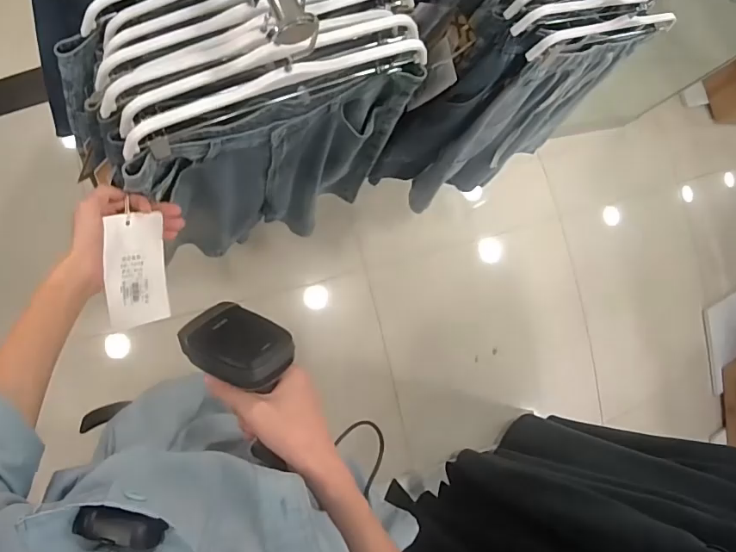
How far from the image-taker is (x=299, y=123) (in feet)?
2.042

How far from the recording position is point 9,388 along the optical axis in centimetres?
37.9

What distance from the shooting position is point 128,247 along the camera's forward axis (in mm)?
553

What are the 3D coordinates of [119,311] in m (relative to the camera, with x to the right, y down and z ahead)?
(-0.272, 0.041, 0.541)

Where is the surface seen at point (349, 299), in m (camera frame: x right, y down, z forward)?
(-0.058, 0.075, 1.673)

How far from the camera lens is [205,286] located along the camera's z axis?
4.914 ft

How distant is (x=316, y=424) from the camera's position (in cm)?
44.0

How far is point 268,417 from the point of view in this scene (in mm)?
425

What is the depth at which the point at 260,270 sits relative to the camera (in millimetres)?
1600

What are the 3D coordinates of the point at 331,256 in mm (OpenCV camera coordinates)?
(-118, -63, 1698)

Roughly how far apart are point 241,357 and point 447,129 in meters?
0.637

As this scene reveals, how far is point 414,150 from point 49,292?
766 mm

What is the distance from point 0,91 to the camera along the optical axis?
1.557m

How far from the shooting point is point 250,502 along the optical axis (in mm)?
366
